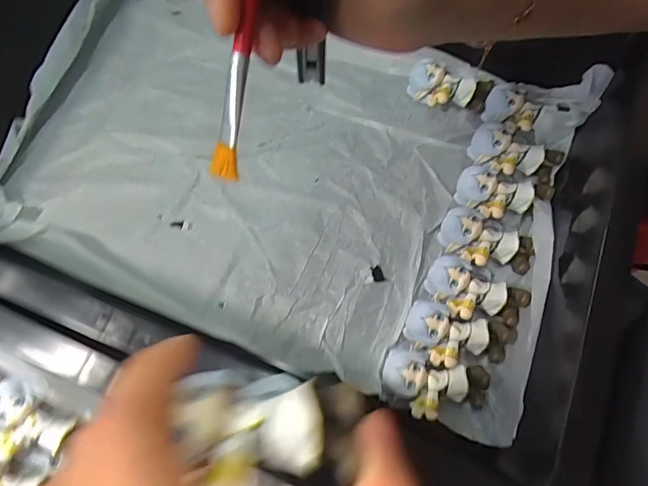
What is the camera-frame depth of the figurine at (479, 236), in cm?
29.2
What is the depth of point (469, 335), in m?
0.258
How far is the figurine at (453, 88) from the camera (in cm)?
32.7
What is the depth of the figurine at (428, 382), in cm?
26.2
